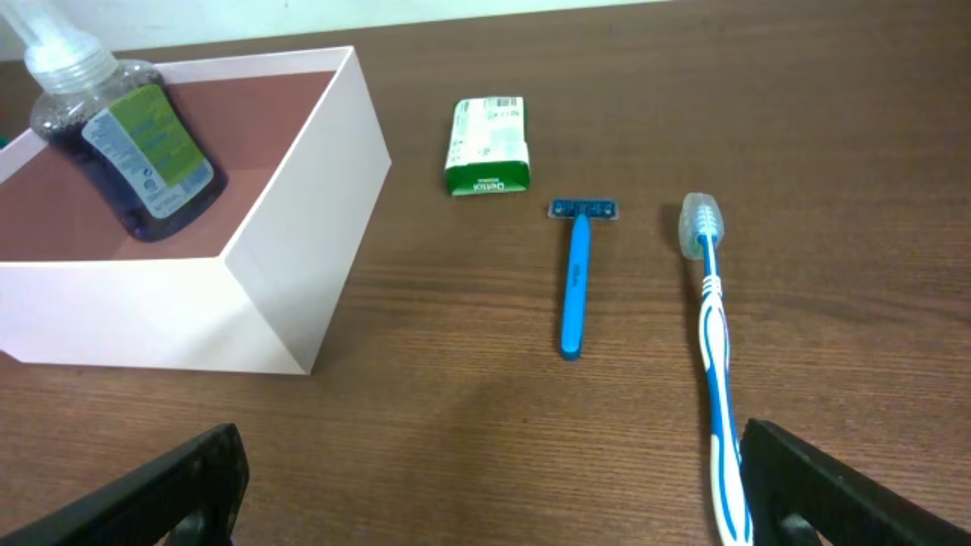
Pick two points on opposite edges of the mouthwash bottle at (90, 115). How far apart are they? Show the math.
Actual size ≈ 7.7 cm
Edge pixels: (57, 147), (147, 63)
Apparent size = √((147 − 57)² + (147 − 63)²) = 123 px
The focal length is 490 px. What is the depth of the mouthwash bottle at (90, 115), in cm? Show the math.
Distance = focal length × actual size / apparent size = 490 × 7.7 / 123 = 30.7 cm
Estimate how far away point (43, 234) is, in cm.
30.8
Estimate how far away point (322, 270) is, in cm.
27.4
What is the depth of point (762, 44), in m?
0.436
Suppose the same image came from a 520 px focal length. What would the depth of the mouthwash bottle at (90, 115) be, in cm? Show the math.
Distance = focal length × actual size / apparent size = 520 × 7.7 / 123 = 32.6 cm
